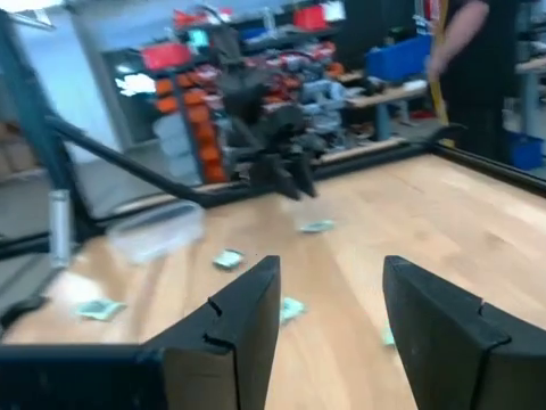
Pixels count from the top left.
Does the camera see pixel (407,207) at a greater distance than pixel (395,73)? Write 1 for yes and 0 for no.
Answer:
0
What's the distance from my viewpoint to pixel (6,177)? Reply in plain English.
Answer:
The depth of pixel (6,177) is 4.54m.
How far is it from pixel (395,73) over to pixel (302,147)? Reply in plain English.
Answer:
Going straight from pixel (395,73) to pixel (302,147) covers 2.07m.
Find the distance between pixel (518,126) and the camera. Reply in plain English.
Answer:
Looking through the camera, pixel (518,126) is about 2.49m away.
